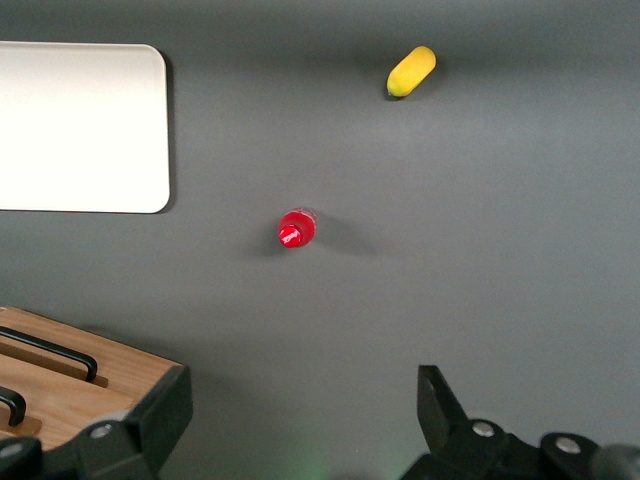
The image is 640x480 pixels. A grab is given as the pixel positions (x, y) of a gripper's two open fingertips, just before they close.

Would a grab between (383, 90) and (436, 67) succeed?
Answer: Yes

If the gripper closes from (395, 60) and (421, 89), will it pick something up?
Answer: Yes

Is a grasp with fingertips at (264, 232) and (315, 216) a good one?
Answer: Yes

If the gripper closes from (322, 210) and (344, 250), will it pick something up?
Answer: No

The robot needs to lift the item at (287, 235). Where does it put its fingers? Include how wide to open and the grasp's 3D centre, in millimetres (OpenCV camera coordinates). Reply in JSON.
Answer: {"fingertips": [[277, 216], [311, 240]], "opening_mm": 52, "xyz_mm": [-38, -15, 487]}

